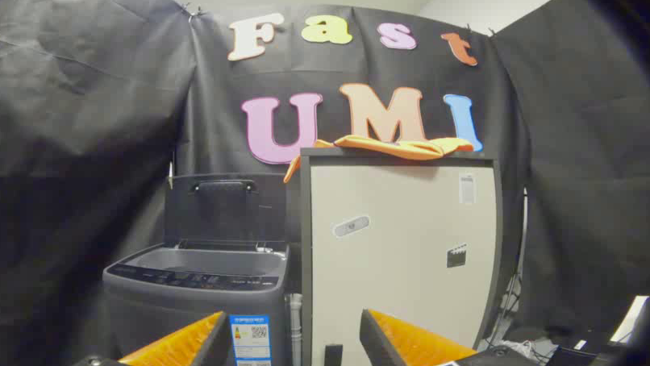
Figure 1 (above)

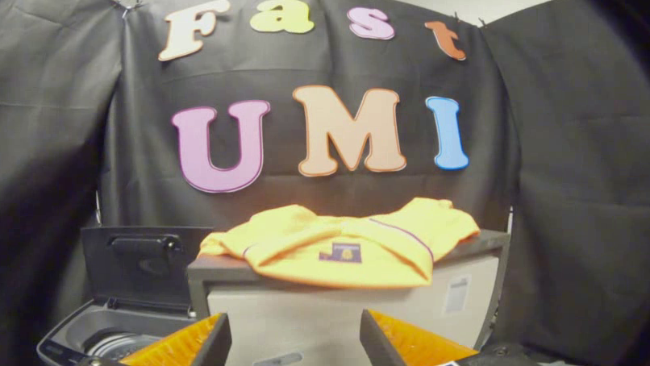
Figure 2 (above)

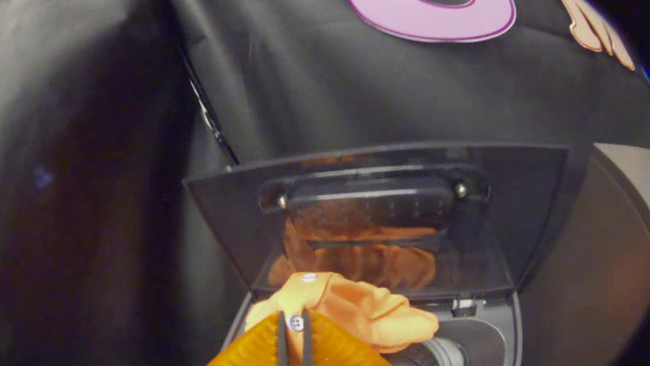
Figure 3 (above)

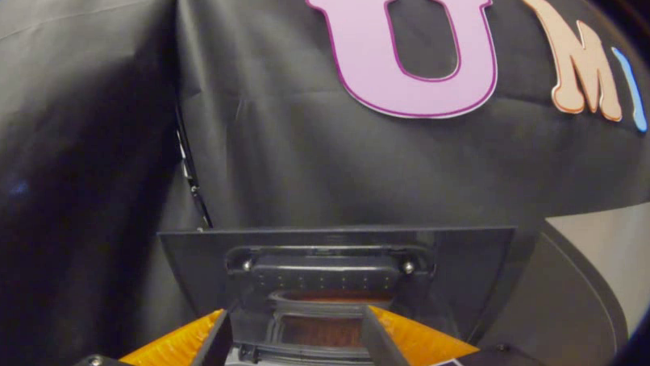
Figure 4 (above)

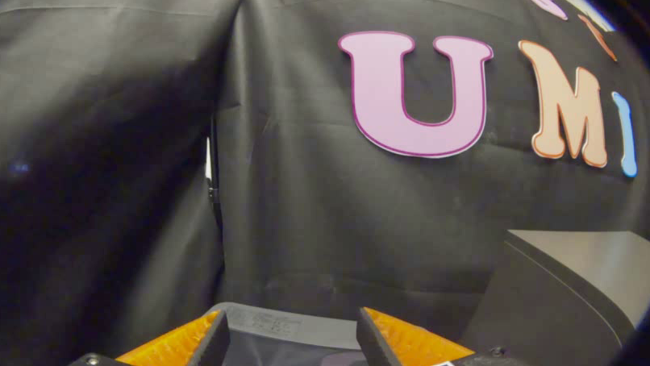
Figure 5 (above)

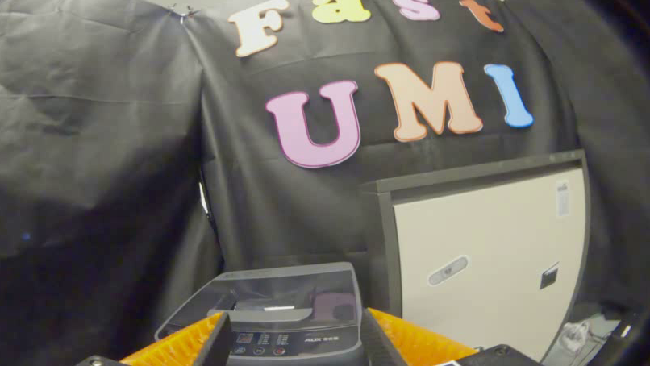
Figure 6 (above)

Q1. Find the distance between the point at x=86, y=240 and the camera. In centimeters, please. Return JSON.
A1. {"value_cm": 33.9}

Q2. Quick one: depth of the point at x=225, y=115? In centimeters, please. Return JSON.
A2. {"value_cm": 74.2}

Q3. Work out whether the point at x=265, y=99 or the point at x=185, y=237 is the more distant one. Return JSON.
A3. {"value": "point at x=265, y=99"}

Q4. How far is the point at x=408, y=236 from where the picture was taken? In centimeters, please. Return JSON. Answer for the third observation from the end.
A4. {"value_cm": 20.3}

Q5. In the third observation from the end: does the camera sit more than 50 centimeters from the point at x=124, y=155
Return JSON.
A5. {"value": false}

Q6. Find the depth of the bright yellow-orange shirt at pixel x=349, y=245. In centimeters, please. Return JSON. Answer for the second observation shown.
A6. {"value_cm": 24.5}

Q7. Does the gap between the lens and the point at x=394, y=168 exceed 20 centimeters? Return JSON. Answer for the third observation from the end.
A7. {"value": true}

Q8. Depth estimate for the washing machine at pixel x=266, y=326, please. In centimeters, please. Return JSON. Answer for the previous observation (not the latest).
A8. {"value_cm": 33.2}

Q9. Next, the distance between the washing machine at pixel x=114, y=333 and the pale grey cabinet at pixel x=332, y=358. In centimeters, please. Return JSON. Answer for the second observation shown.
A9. {"value_cm": 52.3}

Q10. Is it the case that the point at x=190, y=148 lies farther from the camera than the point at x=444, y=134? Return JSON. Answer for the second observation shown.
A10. {"value": false}

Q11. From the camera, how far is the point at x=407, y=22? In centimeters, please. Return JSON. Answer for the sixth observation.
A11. {"value_cm": 69.8}

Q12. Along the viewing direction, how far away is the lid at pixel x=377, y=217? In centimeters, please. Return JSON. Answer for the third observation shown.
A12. {"value_cm": 20.6}

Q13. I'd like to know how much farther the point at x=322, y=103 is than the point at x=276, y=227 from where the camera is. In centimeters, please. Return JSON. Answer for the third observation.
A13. {"value_cm": 15.4}

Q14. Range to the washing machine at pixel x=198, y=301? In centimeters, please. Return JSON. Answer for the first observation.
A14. {"value_cm": 33.0}

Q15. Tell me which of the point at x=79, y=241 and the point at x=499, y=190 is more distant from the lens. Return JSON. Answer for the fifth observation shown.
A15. {"value": "point at x=499, y=190"}

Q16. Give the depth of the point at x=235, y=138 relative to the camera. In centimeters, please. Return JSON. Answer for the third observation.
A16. {"value_cm": 41.5}

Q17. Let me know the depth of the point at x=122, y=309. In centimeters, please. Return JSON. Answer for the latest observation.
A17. {"value_cm": 37.5}

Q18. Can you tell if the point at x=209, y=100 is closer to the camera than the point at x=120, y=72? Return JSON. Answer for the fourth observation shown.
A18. {"value": false}

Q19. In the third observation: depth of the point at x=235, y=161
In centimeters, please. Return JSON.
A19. {"value_cm": 43.9}

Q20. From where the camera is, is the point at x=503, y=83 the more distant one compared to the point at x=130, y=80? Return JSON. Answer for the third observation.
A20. {"value": true}

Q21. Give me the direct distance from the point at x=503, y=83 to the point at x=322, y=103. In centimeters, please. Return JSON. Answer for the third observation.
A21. {"value_cm": 29.6}

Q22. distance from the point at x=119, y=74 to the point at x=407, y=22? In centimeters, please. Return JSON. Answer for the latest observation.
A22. {"value_cm": 87.4}

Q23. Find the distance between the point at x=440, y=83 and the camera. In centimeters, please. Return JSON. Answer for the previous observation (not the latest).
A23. {"value_cm": 41.0}

